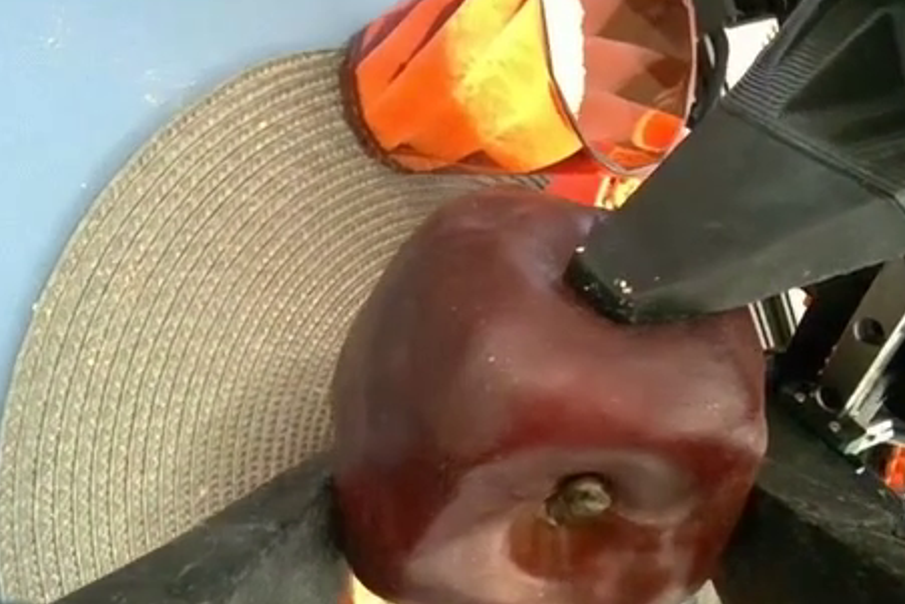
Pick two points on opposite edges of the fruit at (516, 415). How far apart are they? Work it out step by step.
Physical span ≈ 5.6 cm
Opposite edges: (348, 349), (746, 505)
Span in the image = √((746 - 348)² + (505 - 349)²) = 427 px
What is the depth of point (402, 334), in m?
0.082
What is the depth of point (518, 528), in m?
0.082
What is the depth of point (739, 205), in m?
0.076
